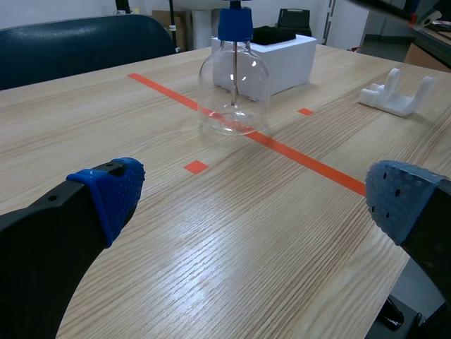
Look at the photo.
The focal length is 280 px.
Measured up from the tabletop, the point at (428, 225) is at 5 inches.
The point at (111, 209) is 4 inches above the tabletop.
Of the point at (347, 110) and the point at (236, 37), the point at (347, 110) is lower.
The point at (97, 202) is 5 inches above the tabletop.
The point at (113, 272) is 0 inches above the tabletop.
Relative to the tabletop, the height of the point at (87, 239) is 4 inches.
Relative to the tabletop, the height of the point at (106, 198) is 5 inches.
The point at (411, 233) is 4 inches above the tabletop.
